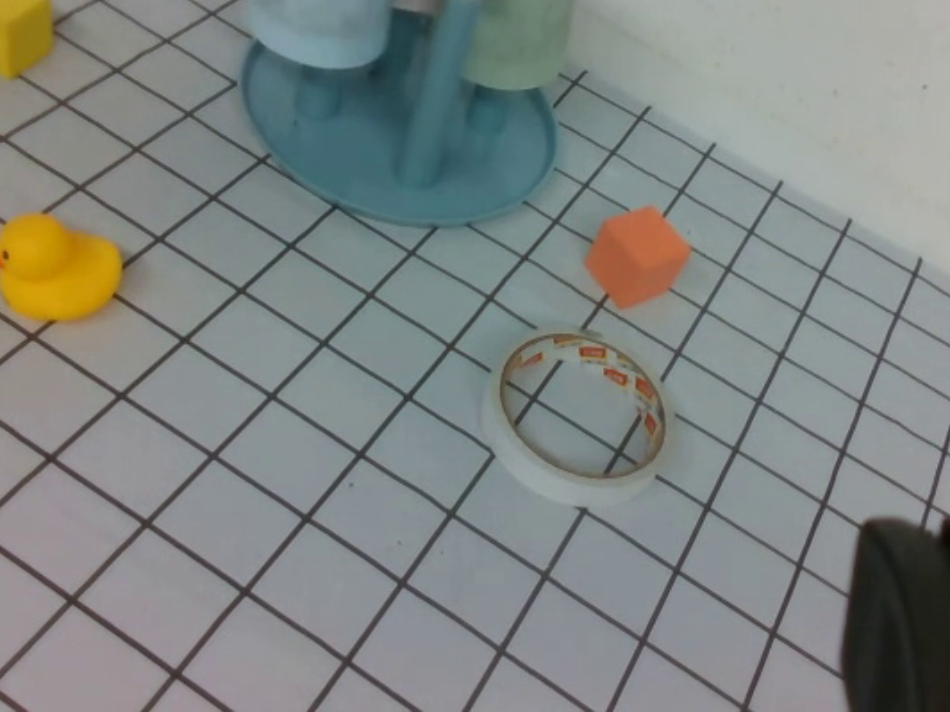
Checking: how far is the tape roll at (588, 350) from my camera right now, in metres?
Roughly 0.548 m
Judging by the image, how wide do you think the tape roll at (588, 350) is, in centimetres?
Roughly 8.9 cm
